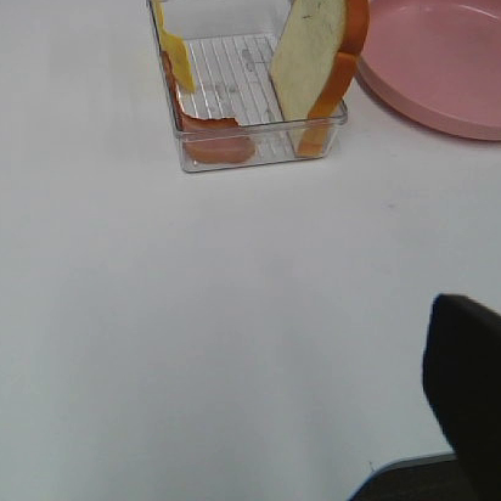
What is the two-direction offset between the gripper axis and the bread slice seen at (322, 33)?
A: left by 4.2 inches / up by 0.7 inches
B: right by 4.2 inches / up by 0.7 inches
B
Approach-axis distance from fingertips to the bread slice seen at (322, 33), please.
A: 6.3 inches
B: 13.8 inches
B
